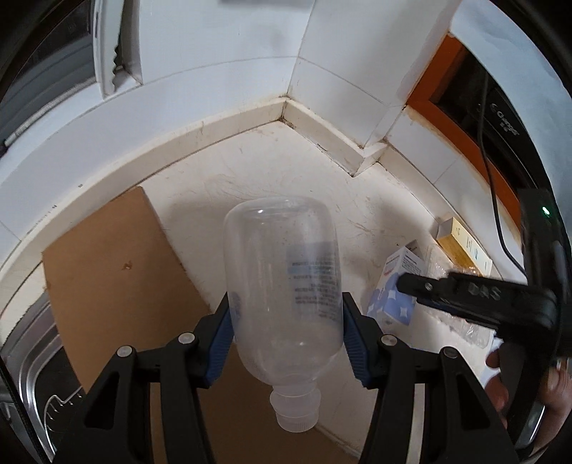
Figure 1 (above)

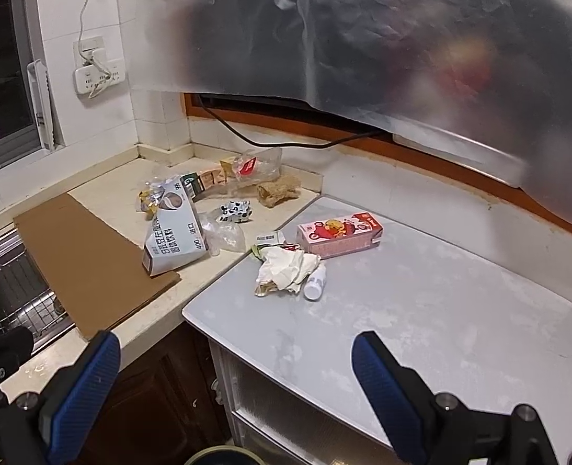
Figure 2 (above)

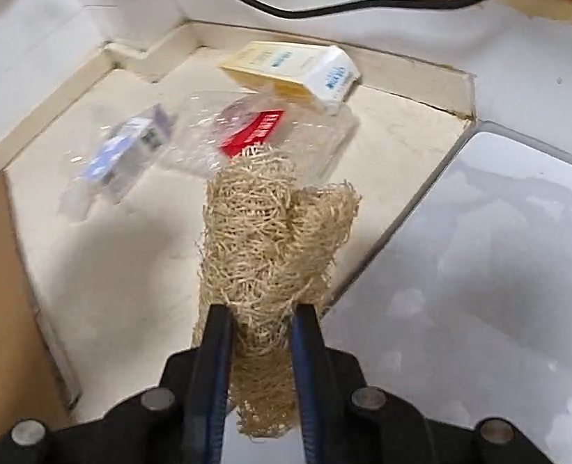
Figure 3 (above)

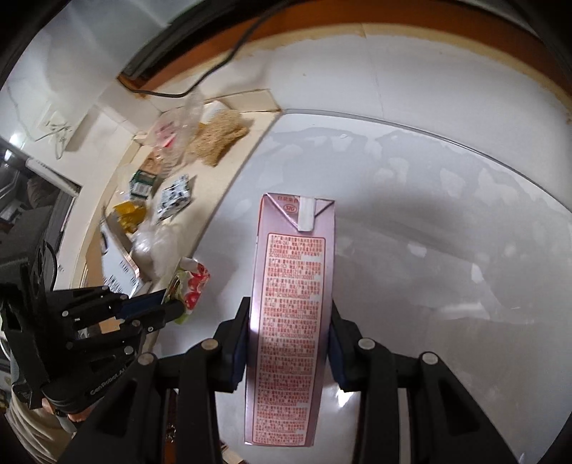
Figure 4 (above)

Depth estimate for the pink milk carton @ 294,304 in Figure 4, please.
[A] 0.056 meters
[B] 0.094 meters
B
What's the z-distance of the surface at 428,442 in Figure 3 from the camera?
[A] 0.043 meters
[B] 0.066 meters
B
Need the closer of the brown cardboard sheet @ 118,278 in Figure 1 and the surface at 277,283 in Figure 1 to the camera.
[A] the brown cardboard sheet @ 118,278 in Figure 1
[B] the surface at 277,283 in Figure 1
B
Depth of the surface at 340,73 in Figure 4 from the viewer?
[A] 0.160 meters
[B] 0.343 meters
A
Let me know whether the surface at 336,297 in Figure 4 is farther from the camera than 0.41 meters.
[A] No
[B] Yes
A
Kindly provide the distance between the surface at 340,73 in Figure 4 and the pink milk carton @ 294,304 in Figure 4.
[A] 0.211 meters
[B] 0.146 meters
A
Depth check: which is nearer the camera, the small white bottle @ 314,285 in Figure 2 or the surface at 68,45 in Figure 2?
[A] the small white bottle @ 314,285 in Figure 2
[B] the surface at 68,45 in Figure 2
A
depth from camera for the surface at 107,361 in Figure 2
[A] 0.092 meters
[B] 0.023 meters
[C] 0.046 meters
A
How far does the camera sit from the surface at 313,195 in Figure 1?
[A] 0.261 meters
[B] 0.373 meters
A
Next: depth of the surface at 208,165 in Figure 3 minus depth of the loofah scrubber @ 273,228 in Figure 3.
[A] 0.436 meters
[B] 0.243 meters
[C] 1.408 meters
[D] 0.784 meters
B
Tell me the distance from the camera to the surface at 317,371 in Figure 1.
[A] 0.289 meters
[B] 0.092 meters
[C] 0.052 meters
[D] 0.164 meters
B
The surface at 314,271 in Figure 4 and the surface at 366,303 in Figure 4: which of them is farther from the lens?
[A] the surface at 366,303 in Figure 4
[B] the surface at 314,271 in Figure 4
A
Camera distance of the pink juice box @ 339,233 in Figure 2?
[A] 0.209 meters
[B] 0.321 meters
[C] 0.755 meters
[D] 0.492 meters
D
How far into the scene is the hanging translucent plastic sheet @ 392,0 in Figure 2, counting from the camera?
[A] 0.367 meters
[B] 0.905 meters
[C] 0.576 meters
A
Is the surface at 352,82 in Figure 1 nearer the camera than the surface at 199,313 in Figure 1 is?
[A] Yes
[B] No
B
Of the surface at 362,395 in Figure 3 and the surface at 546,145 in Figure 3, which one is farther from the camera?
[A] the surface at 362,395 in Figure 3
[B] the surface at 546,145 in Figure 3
B
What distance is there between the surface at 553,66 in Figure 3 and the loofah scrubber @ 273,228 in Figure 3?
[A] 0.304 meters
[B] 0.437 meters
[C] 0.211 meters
C
